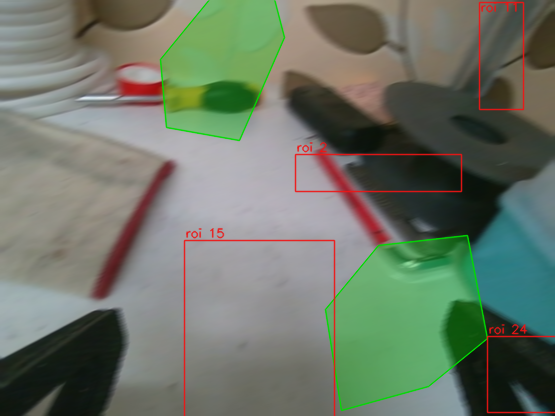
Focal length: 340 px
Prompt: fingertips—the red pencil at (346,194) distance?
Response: approximately 0.225 metres

